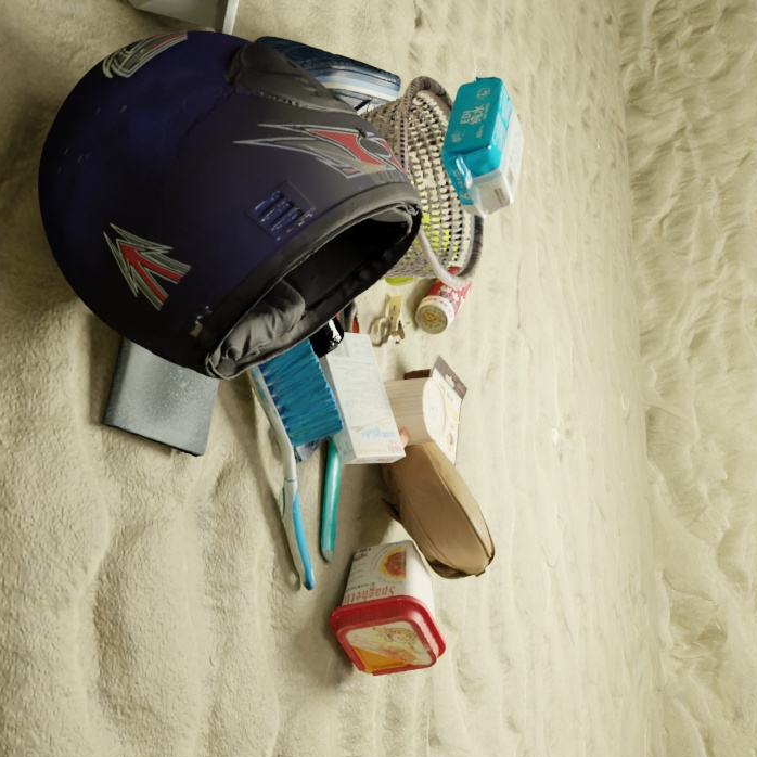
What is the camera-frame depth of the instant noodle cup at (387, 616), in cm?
115.8
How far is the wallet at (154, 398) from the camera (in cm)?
87.4
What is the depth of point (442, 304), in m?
1.450
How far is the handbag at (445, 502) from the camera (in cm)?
125.1
